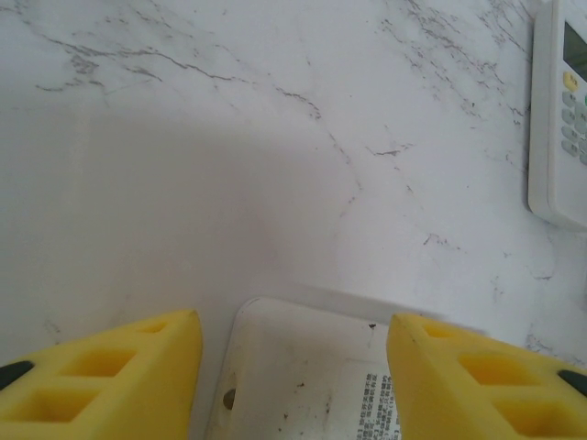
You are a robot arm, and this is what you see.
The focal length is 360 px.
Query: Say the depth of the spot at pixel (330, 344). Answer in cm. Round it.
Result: ~12 cm.
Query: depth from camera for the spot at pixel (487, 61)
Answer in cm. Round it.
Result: ~19 cm.
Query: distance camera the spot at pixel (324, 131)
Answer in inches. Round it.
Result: ~5 in.
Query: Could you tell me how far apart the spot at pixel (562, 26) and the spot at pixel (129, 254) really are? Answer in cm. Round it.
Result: ~25 cm.
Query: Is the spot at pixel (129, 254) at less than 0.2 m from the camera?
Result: Yes.
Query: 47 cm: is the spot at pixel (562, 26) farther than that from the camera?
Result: No.
